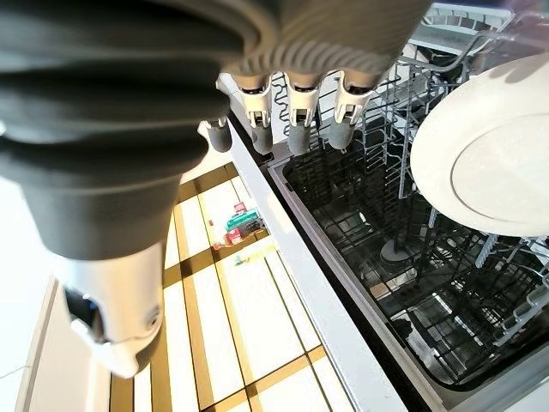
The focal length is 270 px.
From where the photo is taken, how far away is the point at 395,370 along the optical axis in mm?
239

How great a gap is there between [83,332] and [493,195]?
257 millimetres

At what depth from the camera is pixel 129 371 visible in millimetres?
83

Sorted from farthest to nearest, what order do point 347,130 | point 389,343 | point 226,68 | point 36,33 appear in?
point 389,343
point 347,130
point 226,68
point 36,33

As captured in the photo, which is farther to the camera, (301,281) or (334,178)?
(334,178)

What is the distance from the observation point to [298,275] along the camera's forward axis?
0.283 m

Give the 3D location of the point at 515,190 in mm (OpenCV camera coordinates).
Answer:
(177, -20, 189)

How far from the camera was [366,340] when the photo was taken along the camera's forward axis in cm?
25.6

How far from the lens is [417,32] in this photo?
0.272 meters

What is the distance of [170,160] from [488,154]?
217 mm

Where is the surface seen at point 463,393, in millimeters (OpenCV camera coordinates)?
(168, 145, 226)

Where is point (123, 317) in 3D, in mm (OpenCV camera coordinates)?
(-35, 25, 70)

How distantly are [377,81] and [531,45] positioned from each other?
0.119 meters

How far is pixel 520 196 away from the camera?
7.45 inches

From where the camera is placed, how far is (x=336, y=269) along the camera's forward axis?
1.095ft

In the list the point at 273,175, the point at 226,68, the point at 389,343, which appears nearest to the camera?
the point at 226,68

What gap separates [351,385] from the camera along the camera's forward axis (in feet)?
0.676

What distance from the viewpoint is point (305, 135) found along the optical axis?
0.535ft

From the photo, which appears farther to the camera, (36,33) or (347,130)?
(347,130)

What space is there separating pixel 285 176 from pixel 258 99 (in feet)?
1.490

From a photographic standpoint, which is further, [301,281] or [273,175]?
[273,175]

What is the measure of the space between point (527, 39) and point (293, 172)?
0.455m

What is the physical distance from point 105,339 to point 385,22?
0.360ft
